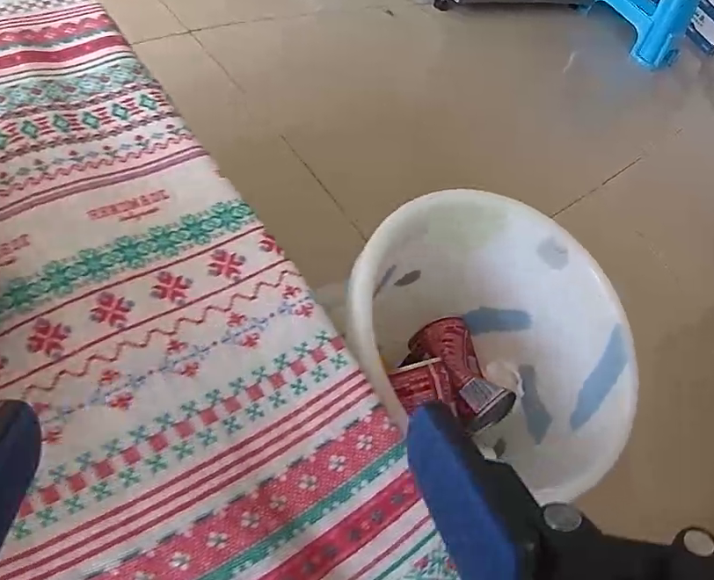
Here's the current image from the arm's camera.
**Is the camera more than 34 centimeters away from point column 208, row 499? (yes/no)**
No

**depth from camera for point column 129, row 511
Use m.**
0.161 meters

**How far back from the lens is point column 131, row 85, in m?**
0.274 meters

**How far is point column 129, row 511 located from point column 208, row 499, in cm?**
2.8 centimeters

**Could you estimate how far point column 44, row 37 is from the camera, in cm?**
27.4 centimeters

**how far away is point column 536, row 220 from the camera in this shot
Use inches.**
13.0 inches

